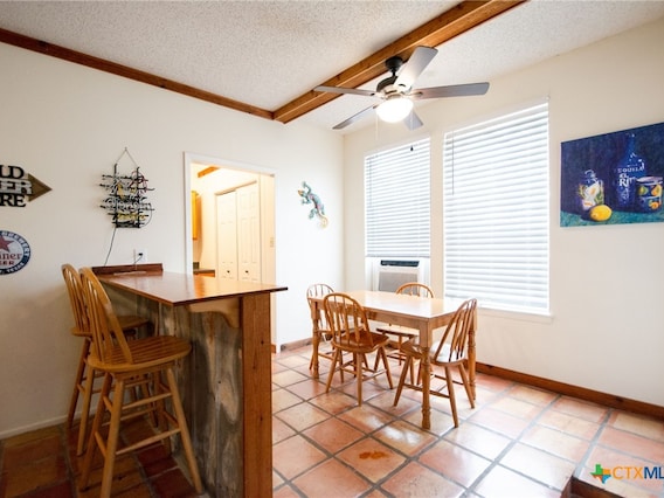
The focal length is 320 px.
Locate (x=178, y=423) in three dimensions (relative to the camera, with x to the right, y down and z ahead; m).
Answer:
(-0.79, 0.90, 1.63)

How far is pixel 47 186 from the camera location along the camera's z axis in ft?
7.37

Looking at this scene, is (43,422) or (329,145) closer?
(43,422)

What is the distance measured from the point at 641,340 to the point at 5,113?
472 centimetres

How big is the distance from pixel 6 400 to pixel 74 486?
102 cm

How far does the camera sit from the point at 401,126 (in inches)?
152

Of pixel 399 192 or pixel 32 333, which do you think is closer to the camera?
pixel 32 333

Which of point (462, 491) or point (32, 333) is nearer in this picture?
point (462, 491)

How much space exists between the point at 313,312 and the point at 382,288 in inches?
53.2

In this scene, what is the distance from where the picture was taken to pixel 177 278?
208cm

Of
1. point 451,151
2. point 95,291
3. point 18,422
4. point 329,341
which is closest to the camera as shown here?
point 95,291

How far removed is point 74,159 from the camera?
7.75 ft

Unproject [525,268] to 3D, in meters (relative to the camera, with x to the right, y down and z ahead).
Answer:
(1.71, 0.17, 2.97)

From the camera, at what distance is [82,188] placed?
2.40 metres

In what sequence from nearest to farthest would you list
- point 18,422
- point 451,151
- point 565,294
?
point 18,422, point 565,294, point 451,151

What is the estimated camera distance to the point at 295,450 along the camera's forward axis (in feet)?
6.37

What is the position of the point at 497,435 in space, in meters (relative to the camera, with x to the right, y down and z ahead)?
(1.06, 1.20, 2.13)

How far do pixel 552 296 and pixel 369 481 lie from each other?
2.15 metres

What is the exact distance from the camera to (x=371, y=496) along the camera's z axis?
5.24 ft

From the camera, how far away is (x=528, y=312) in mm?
2919

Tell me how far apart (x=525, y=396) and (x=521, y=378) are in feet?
0.97

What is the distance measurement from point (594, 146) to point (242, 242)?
3752 mm

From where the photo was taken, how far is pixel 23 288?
2159mm
